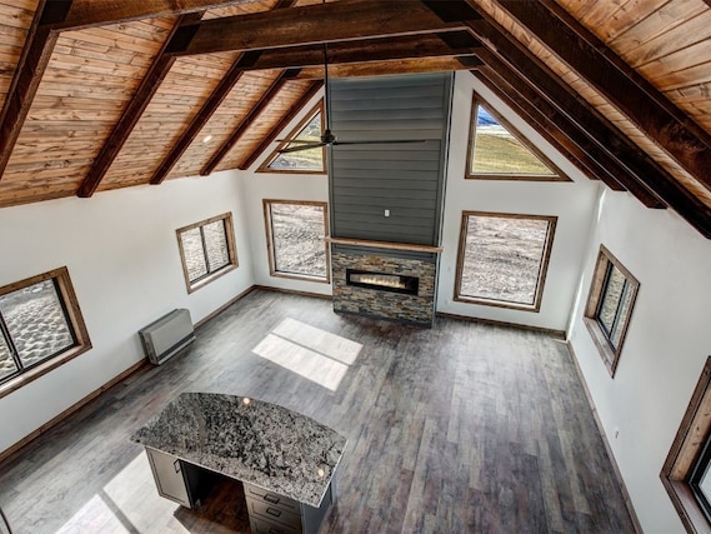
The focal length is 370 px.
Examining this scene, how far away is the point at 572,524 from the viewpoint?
136 inches

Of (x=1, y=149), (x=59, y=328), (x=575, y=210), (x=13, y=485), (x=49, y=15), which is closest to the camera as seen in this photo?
(x=49, y=15)

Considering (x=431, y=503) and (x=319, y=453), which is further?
(x=431, y=503)

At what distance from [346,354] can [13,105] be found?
4900 mm

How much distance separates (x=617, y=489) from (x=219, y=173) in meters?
7.39

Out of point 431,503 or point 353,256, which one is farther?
point 353,256

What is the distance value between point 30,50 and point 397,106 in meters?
4.35

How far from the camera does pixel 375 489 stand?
377 cm

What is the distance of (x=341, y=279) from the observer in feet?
23.1

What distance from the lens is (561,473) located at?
3.97 meters

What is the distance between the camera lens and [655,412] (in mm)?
3329

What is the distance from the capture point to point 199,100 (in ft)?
15.0

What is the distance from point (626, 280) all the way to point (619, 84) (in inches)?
135

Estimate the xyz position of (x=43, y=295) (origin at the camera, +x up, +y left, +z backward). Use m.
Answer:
(-0.36, 3.87, -4.48)

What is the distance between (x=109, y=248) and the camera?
5.07 m

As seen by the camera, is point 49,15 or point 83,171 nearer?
point 49,15

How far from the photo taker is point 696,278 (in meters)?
2.97

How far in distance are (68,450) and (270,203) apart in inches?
201

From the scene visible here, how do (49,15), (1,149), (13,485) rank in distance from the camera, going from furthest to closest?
(13,485), (1,149), (49,15)

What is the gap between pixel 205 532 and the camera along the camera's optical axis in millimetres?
3368

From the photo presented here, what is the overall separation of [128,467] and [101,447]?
0.54 m

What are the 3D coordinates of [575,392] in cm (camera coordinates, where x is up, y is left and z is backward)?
(-175, -308, -522)

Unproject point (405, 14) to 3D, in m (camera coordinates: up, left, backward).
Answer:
(1.91, -0.38, -2.79)
